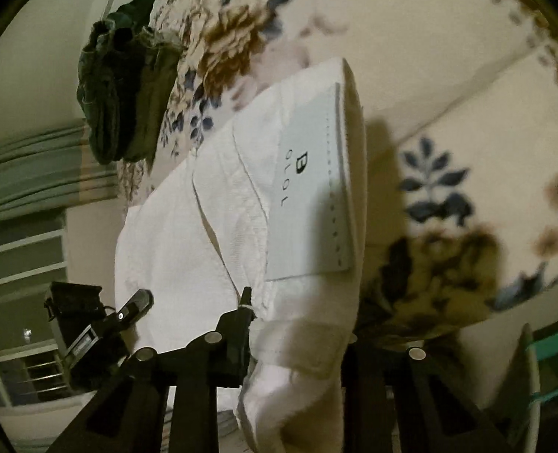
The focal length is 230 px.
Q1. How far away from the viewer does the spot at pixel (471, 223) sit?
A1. About 3.4 in.

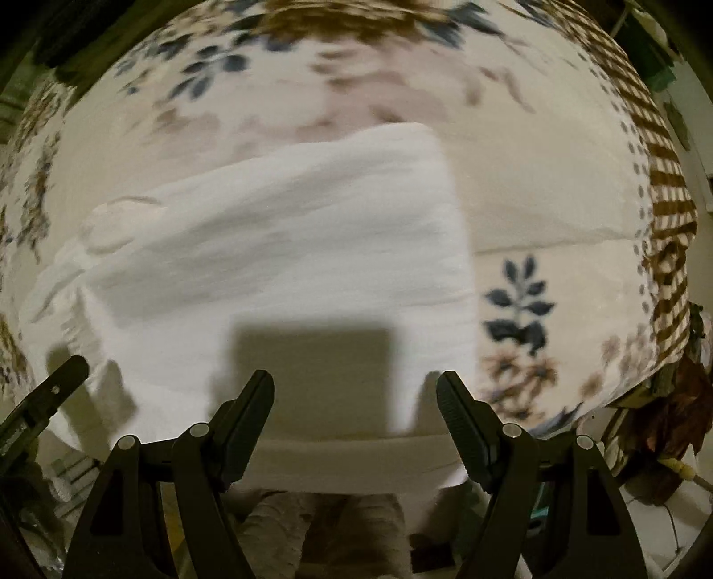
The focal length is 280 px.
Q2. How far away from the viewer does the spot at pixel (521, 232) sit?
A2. About 4.6 in.

